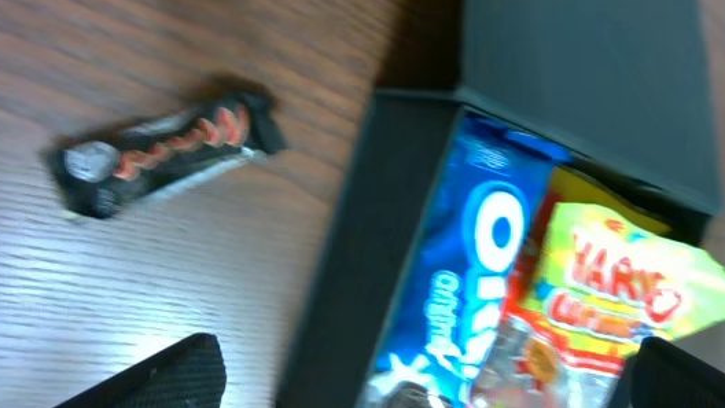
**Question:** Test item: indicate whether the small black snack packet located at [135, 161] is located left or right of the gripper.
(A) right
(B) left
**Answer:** B

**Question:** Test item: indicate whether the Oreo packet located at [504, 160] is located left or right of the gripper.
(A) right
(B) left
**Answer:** A

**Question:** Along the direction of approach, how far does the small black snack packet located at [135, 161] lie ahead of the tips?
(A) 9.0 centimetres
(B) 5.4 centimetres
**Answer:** A

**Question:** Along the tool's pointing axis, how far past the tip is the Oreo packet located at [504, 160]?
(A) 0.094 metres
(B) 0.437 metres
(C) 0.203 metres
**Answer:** A

